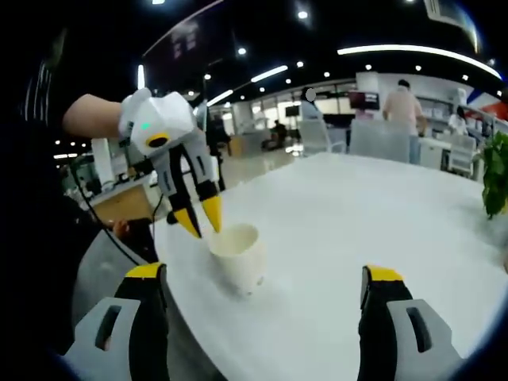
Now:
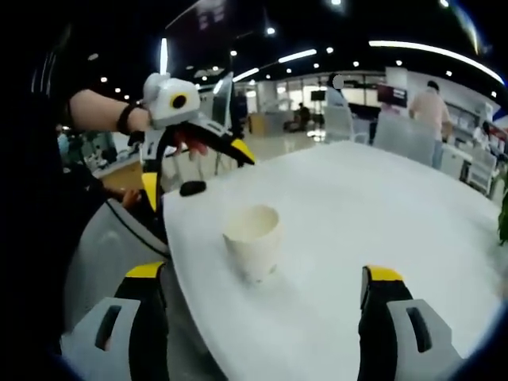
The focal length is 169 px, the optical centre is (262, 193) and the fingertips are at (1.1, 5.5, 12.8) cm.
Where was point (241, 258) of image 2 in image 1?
[230, 272]
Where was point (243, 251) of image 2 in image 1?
[230, 266]
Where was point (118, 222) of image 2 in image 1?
[114, 250]
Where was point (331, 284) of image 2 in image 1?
[318, 288]
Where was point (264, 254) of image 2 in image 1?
[250, 268]
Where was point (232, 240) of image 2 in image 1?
[220, 257]
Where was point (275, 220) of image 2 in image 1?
[254, 235]
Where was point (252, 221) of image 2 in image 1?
[235, 238]
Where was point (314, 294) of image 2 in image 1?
[302, 299]
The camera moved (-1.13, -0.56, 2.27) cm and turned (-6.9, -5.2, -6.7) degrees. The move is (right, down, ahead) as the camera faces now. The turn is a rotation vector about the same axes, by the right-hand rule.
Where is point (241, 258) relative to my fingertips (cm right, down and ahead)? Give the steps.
Same point in image 1: (230, 272)
Lens distortion: too large to triangulate
Depth by eye ≈ 19.3 cm
Right of the camera ≈ -2.6 cm
Down from the camera ≈ 7.9 cm
From the fingertips = (right, down, depth) - fingertips = (-2.6, 7.9, 19.3) - (1.1, 5.5, 12.8) = (-3.7, 2.4, 6.5) cm
Is that point where the fingertips would close? no
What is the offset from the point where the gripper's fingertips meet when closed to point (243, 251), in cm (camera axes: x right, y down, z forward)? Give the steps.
Same point in image 1: (230, 266)
Lens distortion: too large to triangulate
Depth by eye ≈ 18.4 cm
Right of the camera ≈ -2.2 cm
Down from the camera ≈ 6.6 cm
From the fingertips = (right, down, depth) - fingertips = (-2.2, 6.6, 18.4) - (1.1, 5.5, 12.8) = (-3.3, 1.1, 5.6) cm
Is that point where the fingertips would close? no
